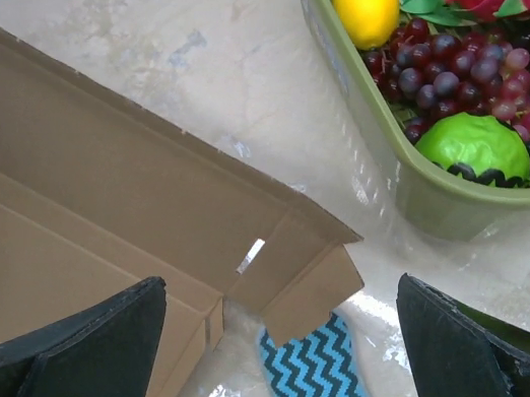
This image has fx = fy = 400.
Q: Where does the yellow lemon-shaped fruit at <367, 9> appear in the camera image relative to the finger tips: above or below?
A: Above
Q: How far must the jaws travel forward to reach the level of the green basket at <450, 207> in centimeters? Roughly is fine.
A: 10 centimeters
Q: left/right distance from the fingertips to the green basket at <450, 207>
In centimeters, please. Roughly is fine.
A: 11 centimeters right
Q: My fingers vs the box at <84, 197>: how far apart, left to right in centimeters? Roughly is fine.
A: 14 centimeters left
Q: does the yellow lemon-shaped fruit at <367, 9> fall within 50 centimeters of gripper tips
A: Yes
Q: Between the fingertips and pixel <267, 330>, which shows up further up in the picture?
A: The fingertips
